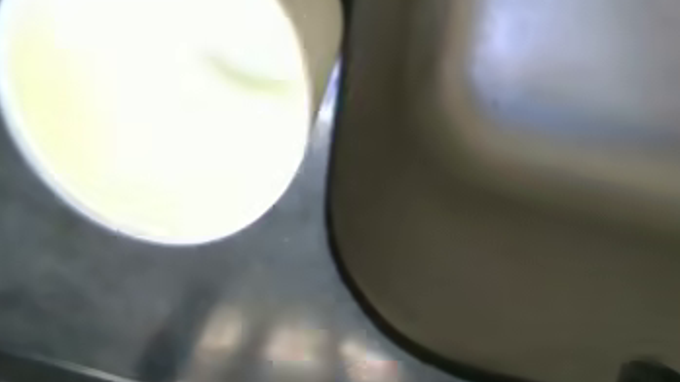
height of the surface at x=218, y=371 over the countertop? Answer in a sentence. Measured up from the countertop, the surface at x=218, y=371 is at 0.0 cm.
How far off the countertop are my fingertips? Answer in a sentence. The tool tip's height over the countertop is 13.8 cm.
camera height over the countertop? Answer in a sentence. The lens's height over the countertop is 21.1 cm.
